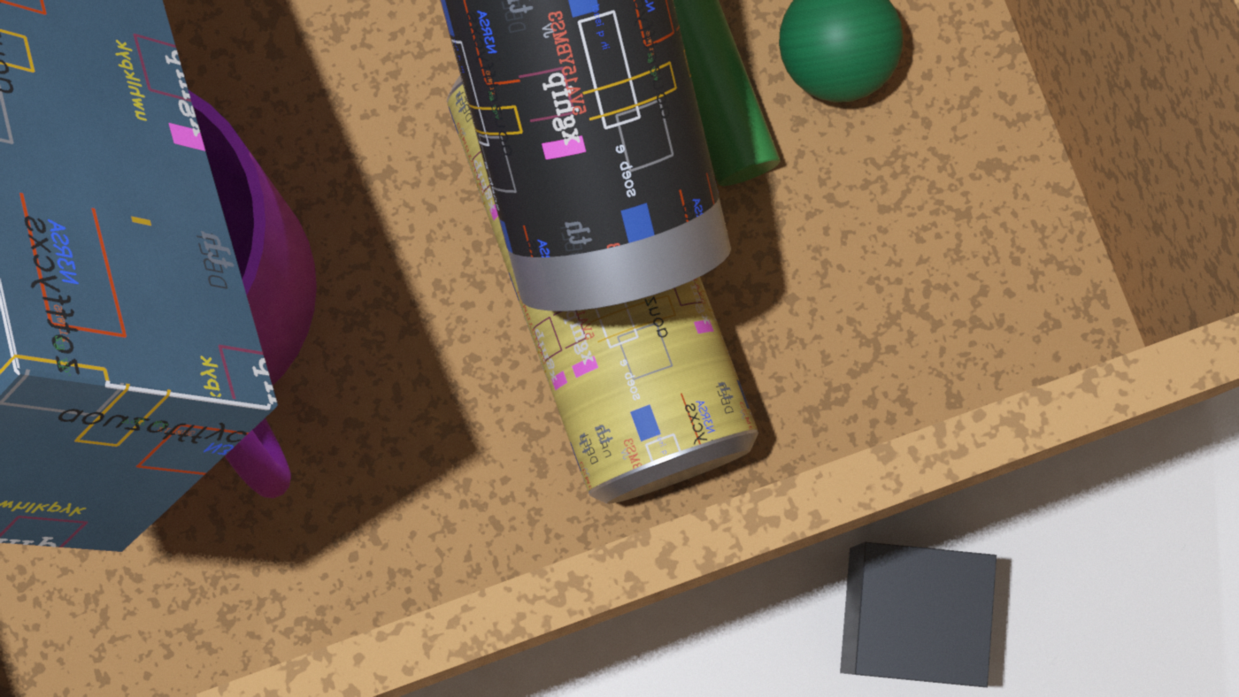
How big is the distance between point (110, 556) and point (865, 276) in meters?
0.25

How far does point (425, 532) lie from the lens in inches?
24.54

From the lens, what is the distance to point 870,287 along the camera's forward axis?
635 millimetres

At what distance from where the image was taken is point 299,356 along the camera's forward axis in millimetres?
631

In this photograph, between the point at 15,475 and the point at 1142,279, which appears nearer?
the point at 15,475

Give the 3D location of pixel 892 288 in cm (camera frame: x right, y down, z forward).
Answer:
(8.5, -1.9, 63.5)

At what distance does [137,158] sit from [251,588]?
7.70 inches

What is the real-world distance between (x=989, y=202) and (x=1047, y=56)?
49 millimetres

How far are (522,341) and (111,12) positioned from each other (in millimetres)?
189

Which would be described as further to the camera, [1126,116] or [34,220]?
[1126,116]

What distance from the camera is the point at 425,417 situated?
0.63m

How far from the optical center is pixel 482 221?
63.8 cm

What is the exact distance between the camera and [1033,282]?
636 millimetres

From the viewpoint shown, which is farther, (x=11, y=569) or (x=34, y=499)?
(x=11, y=569)

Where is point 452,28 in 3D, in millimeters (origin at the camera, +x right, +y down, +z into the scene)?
(-43, -82, 524)

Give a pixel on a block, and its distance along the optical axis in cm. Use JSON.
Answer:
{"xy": [919, 614], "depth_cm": 58.6}

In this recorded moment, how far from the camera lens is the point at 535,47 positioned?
1.665ft

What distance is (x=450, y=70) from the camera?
0.65 m
